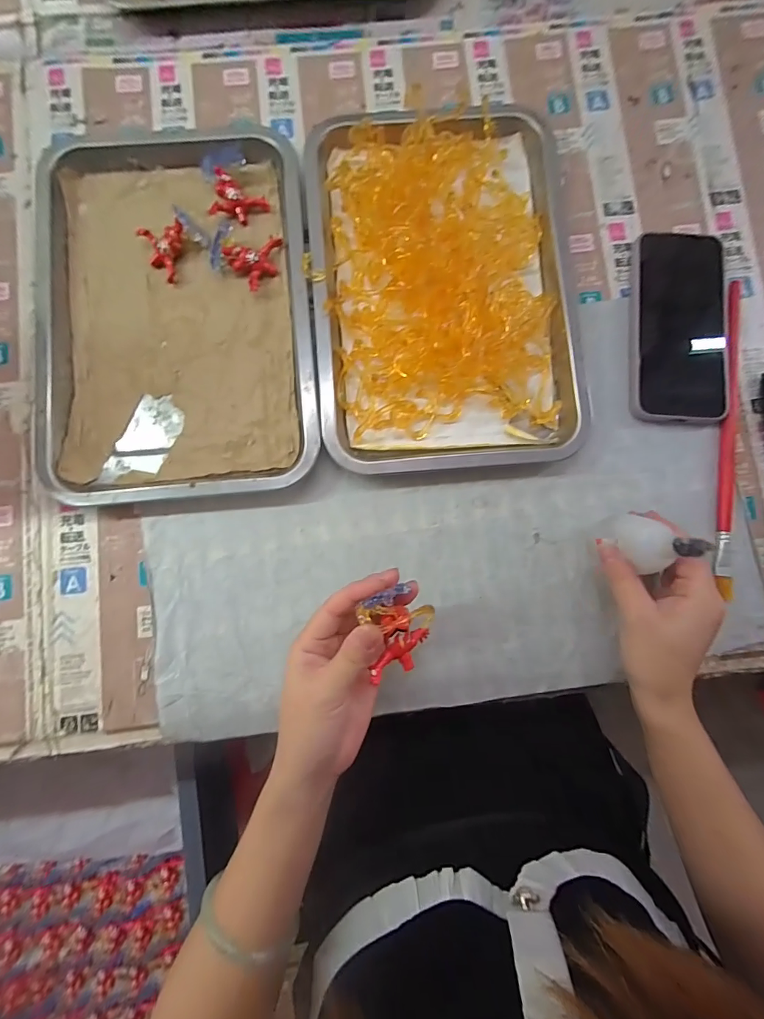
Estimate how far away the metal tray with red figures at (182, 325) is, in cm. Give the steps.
Edge pixels: (177, 131), (177, 499)
Real span across the line of sight ≈ 29.8 cm
Span in pixels = 499 - 131 = 368 px
Focal length ≈ 420 px
Depth = focal length × real span / span in pixels = 420 × 29.8 / 368 = 34.0 cm
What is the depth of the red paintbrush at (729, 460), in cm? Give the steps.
Edge pixels: (735, 280), (721, 596)
Real span across the line of sight ≈ 25.6 cm
Span in pixels = √((735 - 721)² + (596 - 280)²) = 316 px
Depth = focal length × real span / span in pixels = 420 × 25.6 / 316 = 34.0 cm
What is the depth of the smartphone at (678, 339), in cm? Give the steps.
Edge pixels: (678, 233), (678, 423)
Real span across the line of sight ≈ 15.7 cm
Span in pixels = 423 - 233 = 190 px
Depth = focal length × real span / span in pixels = 420 × 15.7 / 190 = 34.7 cm
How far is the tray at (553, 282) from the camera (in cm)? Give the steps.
Edge pixels: (472, 108), (472, 469)
Real span across the line of sight ≈ 29.1 cm
Span in pixels = 469 - 108 = 361 px
Depth = focal length × real span / span in pixels = 420 × 29.1 / 361 = 33.9 cm
